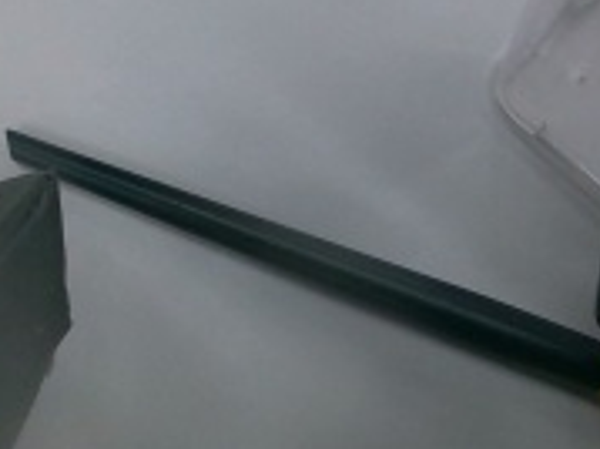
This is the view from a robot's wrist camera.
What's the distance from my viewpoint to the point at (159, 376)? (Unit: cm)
Approximately 12.5 centimetres
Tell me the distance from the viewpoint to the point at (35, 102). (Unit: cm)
Approximately 13.6 centimetres
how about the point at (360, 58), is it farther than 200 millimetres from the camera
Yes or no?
No
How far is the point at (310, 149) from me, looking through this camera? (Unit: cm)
Approximately 12.8 centimetres
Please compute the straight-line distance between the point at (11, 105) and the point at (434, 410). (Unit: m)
Approximately 0.094 metres
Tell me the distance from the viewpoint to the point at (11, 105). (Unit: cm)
Approximately 13.6 centimetres
